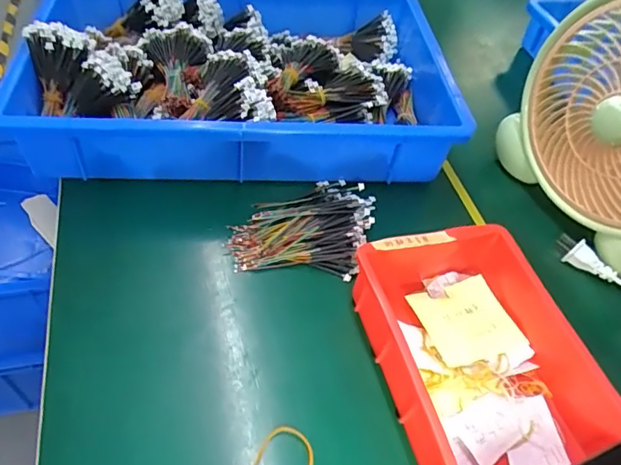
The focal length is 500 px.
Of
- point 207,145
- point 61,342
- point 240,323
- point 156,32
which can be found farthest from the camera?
point 156,32

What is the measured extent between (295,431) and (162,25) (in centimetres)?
48.6

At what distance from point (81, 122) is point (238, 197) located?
0.158 meters

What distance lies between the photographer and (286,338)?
1.332 feet

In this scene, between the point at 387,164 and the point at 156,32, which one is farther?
the point at 156,32

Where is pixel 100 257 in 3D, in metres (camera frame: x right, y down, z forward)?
(-0.184, 0.022, 0.429)

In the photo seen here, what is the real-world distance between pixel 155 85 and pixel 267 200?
0.642 ft

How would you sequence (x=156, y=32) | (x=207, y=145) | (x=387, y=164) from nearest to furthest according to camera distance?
1. (x=207, y=145)
2. (x=387, y=164)
3. (x=156, y=32)

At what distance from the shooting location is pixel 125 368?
1.196ft

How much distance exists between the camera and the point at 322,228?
0.473 m

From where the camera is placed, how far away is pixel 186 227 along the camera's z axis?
0.469 meters

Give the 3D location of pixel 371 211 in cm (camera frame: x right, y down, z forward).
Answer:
(6.0, -2.1, 49.2)

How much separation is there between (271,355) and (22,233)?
2.700 ft

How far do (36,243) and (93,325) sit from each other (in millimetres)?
706

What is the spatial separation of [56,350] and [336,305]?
0.739 feet

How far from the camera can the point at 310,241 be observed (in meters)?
0.465

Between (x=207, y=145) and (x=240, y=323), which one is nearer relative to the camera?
(x=240, y=323)

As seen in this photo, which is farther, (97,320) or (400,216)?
(400,216)

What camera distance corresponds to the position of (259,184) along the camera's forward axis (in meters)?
0.516

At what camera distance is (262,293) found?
0.436m

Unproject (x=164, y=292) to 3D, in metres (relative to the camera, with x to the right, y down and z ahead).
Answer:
(-0.123, 0.051, 0.415)

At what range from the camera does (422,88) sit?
60.8cm

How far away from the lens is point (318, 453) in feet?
1.126
